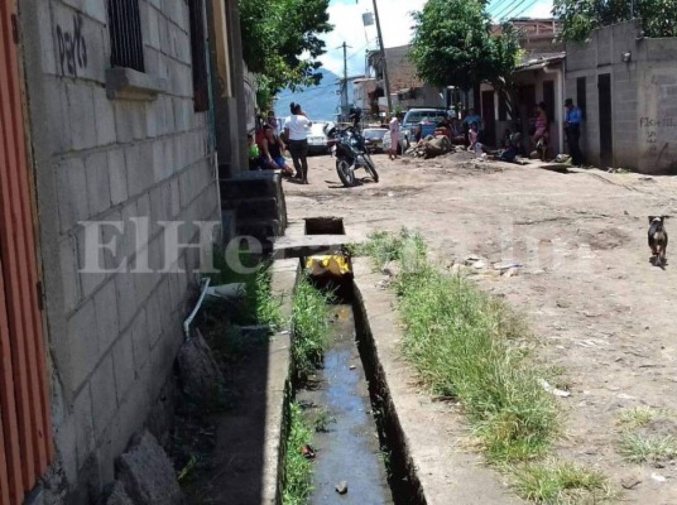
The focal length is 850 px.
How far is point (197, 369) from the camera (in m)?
4.81
